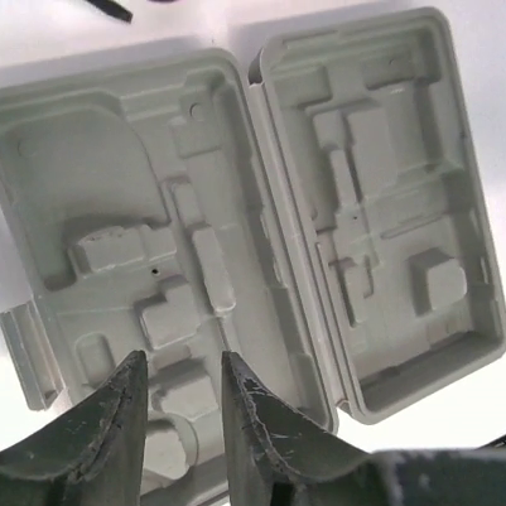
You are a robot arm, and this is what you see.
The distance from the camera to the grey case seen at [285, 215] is 0.237 m.
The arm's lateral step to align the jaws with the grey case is 0.049 m to the right.
